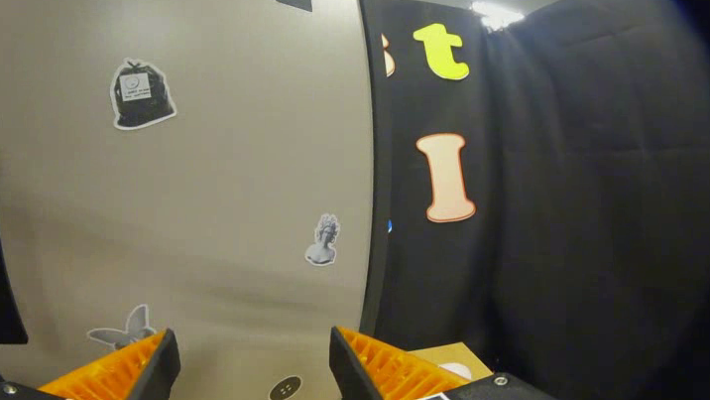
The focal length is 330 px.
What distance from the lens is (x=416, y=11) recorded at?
1.12 m

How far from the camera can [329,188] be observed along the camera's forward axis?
0.884ft

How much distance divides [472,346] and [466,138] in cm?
81.0

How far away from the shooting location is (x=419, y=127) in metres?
1.01

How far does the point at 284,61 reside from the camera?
0.22m

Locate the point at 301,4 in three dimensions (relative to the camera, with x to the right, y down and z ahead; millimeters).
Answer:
(-32, -199, 233)

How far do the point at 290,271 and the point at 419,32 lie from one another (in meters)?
1.23

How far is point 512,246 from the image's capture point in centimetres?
97.8

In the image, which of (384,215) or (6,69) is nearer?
(6,69)

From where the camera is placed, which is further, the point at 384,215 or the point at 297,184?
the point at 384,215

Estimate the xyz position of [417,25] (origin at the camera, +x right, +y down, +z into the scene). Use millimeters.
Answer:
(321, -783, 1108)

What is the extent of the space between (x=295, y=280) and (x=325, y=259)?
0.116 feet

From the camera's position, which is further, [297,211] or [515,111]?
[515,111]

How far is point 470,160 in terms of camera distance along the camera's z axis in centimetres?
102.7

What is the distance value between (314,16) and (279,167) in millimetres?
165

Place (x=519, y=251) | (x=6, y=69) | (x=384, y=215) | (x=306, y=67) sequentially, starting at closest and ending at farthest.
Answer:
(x=6, y=69) < (x=306, y=67) < (x=384, y=215) < (x=519, y=251)

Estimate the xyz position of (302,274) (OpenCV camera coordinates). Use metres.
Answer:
(-0.041, 0.071, 0.258)

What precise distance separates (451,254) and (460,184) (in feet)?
0.82

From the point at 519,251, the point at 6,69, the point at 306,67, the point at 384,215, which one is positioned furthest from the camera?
the point at 519,251

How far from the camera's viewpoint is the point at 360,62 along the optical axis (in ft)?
0.95

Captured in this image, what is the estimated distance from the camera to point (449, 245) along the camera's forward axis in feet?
3.18

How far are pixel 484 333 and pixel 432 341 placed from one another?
22.4cm

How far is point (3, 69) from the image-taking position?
0.236 feet
